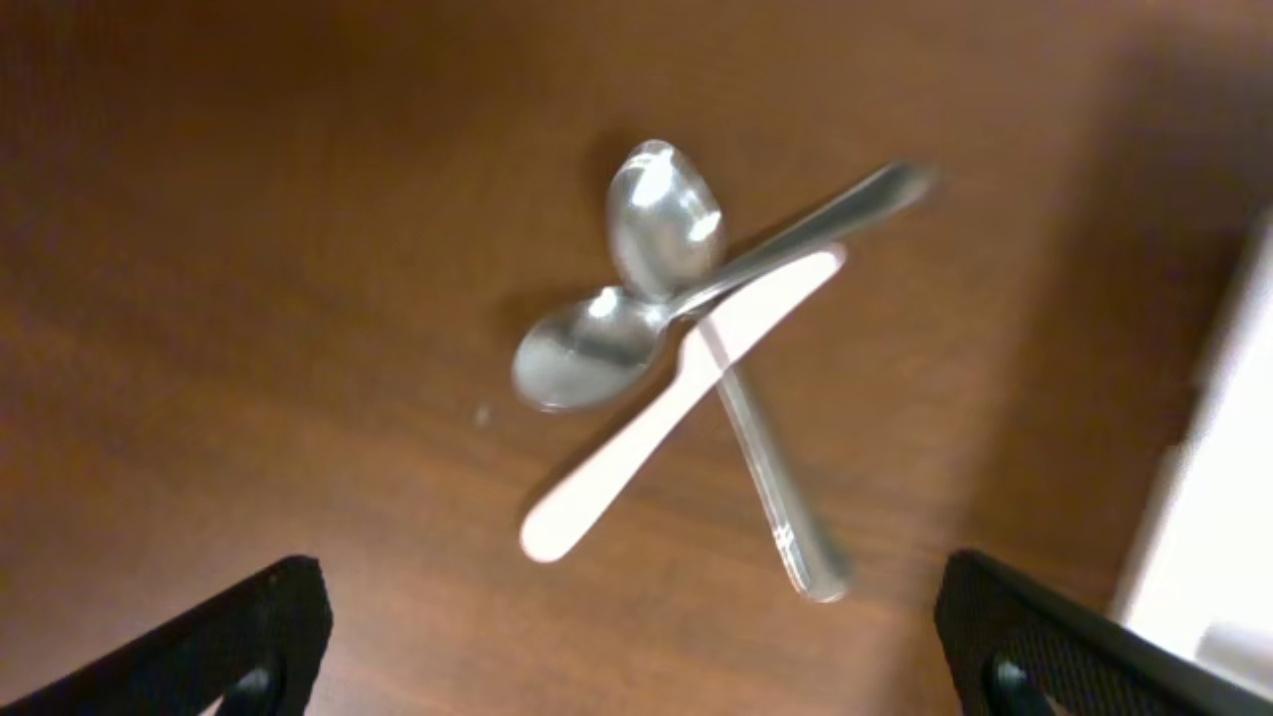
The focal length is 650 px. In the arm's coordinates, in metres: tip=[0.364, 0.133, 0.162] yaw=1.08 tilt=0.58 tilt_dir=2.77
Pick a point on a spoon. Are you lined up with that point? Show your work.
Spoon: pixel (669, 231)
Where the gripper would land: (668, 490)
Gap right in the picture ≈ 0.000 m
Gap up in the picture ≈ 0.106 m
Picture right, in the arm's axes = (cos(yaw), sin(yaw)) = (cos(1.08), sin(1.08)) = (0.471, 0.882)
Picture up, in the arm's axes = (-sin(yaw), cos(yaw)) = (-0.882, 0.471)
Move = gap right × picture right + gap up × picture up = 0.000 × (0.471, 0.882) + 0.106 × (-0.882, 0.471) = (-0.093, 0.050) m
Goal = tip + move = (0.364, 0.133) + (-0.093, 0.050) = (0.271, 0.183) m
Length of the move = √((-0.093)² + 0.050²) = 0.106 m
Lined up (within 0.02 m)? 0.106 ≥ 0.02, so no
